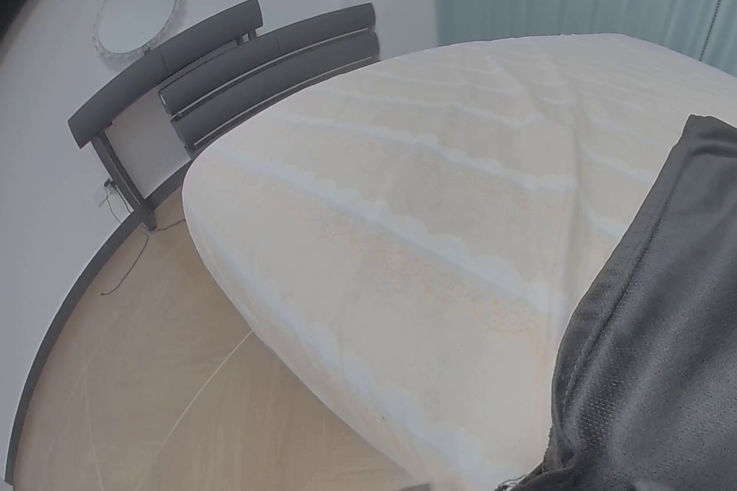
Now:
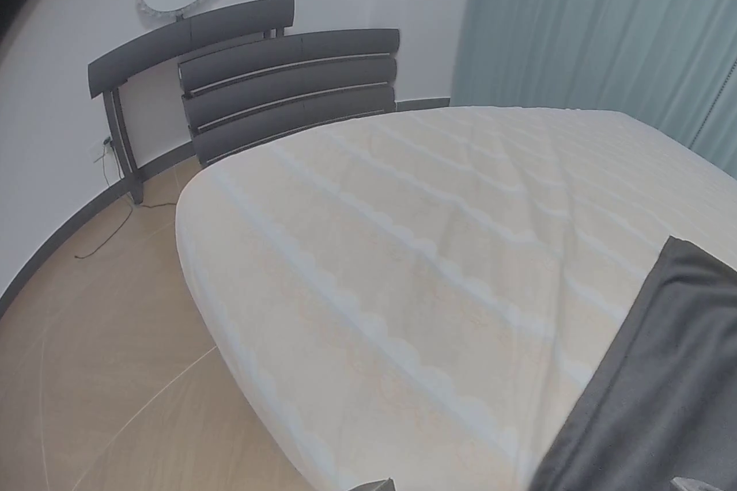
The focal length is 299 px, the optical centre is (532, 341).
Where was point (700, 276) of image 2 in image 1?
[731, 149]
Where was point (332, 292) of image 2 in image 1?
[332, 193]
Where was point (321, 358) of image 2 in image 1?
[323, 249]
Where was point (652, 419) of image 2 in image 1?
[706, 265]
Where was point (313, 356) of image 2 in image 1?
[314, 249]
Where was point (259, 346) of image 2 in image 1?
[262, 258]
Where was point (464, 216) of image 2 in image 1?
[464, 115]
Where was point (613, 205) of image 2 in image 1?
[623, 96]
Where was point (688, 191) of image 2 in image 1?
[704, 89]
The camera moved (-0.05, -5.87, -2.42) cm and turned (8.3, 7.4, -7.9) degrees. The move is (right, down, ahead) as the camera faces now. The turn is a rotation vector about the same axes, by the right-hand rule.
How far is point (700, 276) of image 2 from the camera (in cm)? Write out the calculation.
In image 1: (731, 149)
Lens distortion: too large to triangulate
Depth ≈ 31.8 cm
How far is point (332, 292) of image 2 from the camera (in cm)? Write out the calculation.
In image 1: (332, 193)
Lens distortion: too large to triangulate
Depth ≈ 18.2 cm
